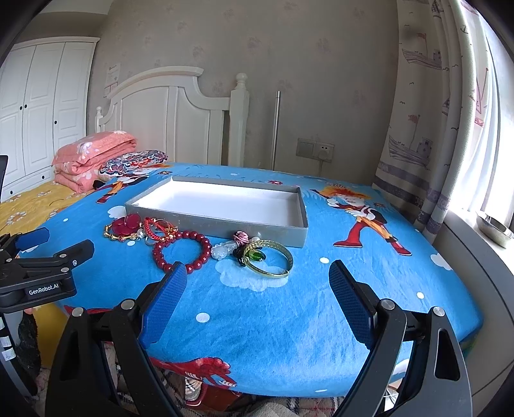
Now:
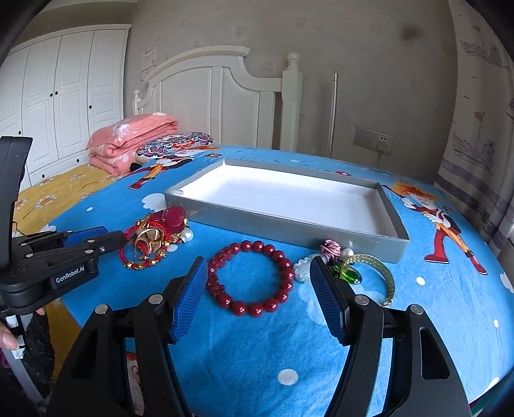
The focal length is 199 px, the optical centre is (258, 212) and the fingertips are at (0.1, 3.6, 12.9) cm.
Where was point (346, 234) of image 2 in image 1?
[257, 226]
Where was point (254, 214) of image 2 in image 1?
[191, 216]
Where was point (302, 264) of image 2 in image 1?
[217, 247]
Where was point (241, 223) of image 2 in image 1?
[181, 223]
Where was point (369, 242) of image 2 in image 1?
[276, 232]
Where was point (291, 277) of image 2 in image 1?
[209, 256]
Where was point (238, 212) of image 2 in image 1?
[180, 216]
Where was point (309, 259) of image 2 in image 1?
[222, 244]
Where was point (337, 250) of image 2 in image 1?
[245, 238]
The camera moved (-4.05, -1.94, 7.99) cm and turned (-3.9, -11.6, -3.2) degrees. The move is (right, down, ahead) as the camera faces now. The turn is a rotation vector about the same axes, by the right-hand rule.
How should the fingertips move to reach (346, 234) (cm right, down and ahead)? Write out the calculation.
In image 1: (257, 226)
Lens distortion: too large to triangulate
Depth ≈ 17.7 cm
Right of the camera ≈ 8.4 cm
Down from the camera ≈ 2.1 cm
From the fingertips = (right, down, depth) - fingertips = (8.4, 2.1, 17.7) - (0.1, 3.6, 12.9) = (8.3, -1.5, 4.8) cm
Between the fingers? no
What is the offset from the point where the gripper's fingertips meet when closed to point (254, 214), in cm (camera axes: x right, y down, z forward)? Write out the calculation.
In image 1: (191, 216)
Lens distortion: too large to triangulate
Depth ≈ 20.0 cm
Right of the camera = (x - centre x) · depth / focal length = (254 - 258) · 20.0 / 199 = -0.4 cm
Down from the camera = (y - centre y) · depth / focal length = (214 - 212) · 20.0 / 199 = 0.2 cm
From the fingertips = (right, down, depth) - fingertips = (-0.4, 0.2, 20.0) - (0.1, 3.6, 12.9) = (-0.5, -3.4, 7.1) cm
Between the fingers? no
